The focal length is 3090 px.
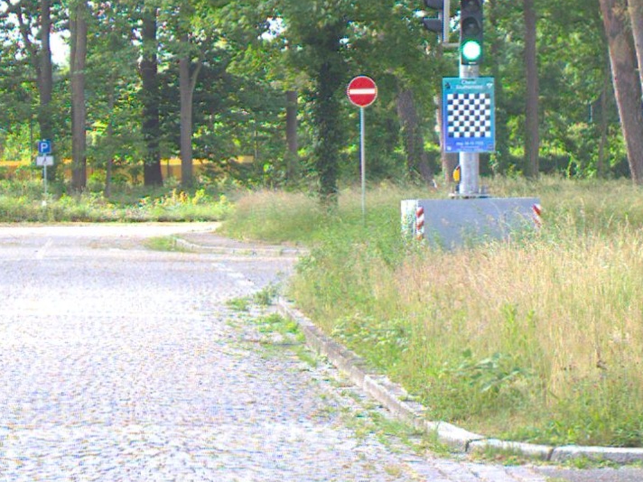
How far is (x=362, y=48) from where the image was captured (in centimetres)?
6663

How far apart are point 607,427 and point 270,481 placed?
9.45 feet

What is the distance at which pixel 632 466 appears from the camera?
16624mm

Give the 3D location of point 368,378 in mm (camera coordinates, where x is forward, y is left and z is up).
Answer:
(23913, -362, -1053)

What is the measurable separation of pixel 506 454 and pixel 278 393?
4.37 meters

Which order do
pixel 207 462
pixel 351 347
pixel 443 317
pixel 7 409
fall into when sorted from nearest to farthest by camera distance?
pixel 207 462 → pixel 7 409 → pixel 443 317 → pixel 351 347

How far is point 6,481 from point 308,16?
2022 inches

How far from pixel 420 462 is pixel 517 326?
3370 mm

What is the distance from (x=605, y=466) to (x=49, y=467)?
3030 mm

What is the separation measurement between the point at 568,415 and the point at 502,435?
1.34 feet

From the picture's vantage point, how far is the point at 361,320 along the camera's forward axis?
92.4 feet

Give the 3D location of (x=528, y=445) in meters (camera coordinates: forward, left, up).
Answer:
(17.36, -1.15, -1.13)

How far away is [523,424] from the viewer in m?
18.1

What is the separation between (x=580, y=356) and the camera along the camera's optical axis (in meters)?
18.8

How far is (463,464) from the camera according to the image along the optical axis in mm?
17161

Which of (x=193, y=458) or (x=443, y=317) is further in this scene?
(x=443, y=317)

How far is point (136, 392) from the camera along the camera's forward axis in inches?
825

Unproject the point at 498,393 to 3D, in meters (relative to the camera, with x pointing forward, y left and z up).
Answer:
(19.03, -1.08, -0.93)

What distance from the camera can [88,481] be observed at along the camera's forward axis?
14754mm

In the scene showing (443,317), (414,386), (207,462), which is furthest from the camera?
(443,317)

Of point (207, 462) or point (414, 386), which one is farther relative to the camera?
point (414, 386)

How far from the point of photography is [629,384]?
57.1 ft

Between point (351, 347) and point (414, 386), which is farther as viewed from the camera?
point (351, 347)
